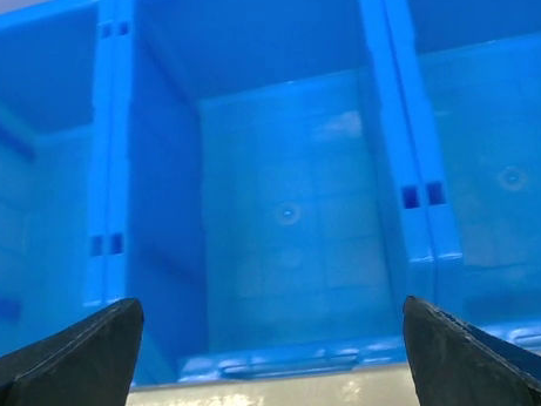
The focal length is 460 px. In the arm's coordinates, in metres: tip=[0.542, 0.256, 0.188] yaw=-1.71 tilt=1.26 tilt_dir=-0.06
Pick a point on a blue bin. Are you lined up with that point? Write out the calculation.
Blue bin: at (519, 55)
Spot straight below the gripper: (320, 358)
Offset right in the picture ≈ 0.146 m
Offset up in the picture ≈ 0.218 m
Picture right, in the arm's axes = (cos(yaw), sin(yaw)) = (cos(-1.71), sin(-1.71)) = (-0.139, -0.990)
Picture up, in the arm's axes = (-sin(yaw), cos(yaw)) = (0.990, -0.139)
Move = offset right * picture right + offset up * picture up = 0.146 * (-0.139, -0.990) + 0.218 * (0.990, -0.139) = (0.196, -0.175) m
New position = tip + move = (0.542, 0.256) + (0.196, -0.175) = (0.738, 0.081) m
Length of the move = sqrt(0.196^2 + (-0.175)^2) = 0.263 m
Lined up (within 0.02 m)? 0.263 >= 0.02, so no
